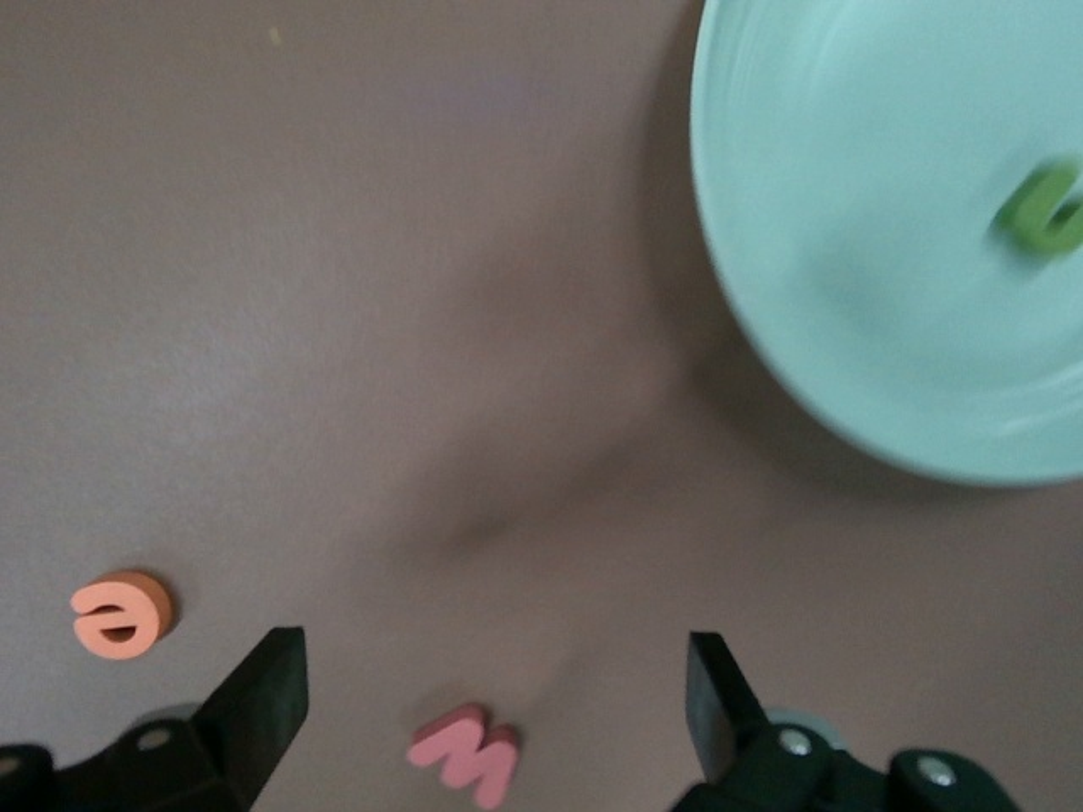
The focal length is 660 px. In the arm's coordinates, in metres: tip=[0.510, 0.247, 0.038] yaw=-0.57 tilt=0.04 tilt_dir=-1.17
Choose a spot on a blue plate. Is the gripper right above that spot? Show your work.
Blue plate: pixel (867, 134)
Spot straight below the gripper: (505, 576)
Offset right in the picture: about 0.106 m
Offset up in the picture: about 0.132 m
Picture right, in the arm's axes = (cos(yaw), sin(yaw)) = (cos(-0.57), sin(-0.57)) = (0.842, -0.540)
Picture up, in the arm's axes = (-sin(yaw), cos(yaw)) = (0.540, 0.842)
Move = offset right * picture right + offset up * picture up = 0.106 * (0.842, -0.540) + 0.132 * (0.540, 0.842) = (0.161, 0.054) m
New position = tip + move = (0.510, 0.247) + (0.161, 0.054) = (0.671, 0.301) m
Length of the move = sqrt(0.161^2 + 0.054^2) = 0.170 m
Lined up (within 0.02 m)? 0.170 >= 0.02, so no
